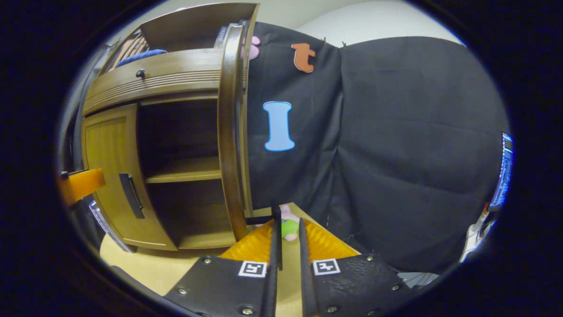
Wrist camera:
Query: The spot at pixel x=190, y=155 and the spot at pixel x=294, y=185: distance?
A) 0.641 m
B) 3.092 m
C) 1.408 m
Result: A
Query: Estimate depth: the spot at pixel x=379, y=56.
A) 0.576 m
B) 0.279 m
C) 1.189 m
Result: A
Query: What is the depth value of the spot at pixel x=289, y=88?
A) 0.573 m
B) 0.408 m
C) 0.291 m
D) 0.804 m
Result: D
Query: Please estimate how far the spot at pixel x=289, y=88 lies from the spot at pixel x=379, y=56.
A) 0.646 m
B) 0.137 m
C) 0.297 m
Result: A
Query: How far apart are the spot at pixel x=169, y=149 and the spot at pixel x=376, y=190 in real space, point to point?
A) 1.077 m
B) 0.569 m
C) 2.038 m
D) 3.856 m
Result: A
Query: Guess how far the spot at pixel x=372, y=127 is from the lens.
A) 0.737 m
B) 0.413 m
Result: A
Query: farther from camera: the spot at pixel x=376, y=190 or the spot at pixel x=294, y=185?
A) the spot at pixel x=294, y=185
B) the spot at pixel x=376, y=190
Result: A
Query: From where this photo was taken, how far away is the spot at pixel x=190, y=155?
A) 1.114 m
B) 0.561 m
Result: B
